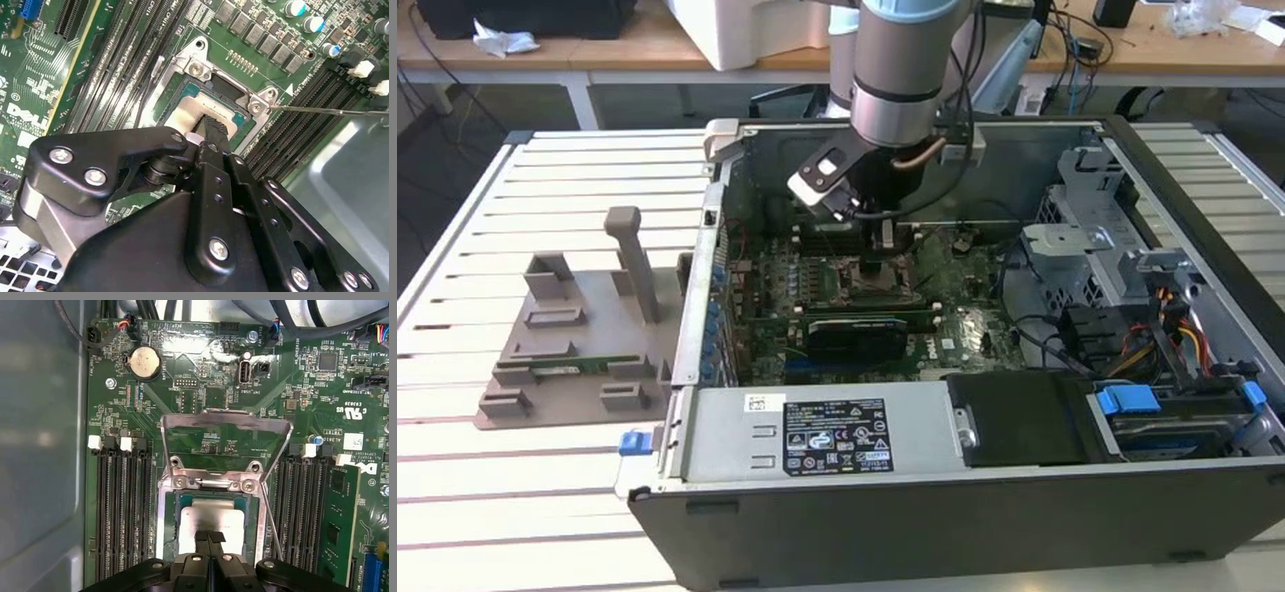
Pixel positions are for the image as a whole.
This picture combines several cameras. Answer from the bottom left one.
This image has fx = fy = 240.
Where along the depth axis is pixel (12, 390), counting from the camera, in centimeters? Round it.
10
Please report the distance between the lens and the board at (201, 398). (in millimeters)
165
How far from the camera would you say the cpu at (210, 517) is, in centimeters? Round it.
16
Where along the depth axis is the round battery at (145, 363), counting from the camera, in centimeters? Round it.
16
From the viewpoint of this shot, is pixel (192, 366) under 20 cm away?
Yes
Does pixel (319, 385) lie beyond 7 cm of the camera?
Yes
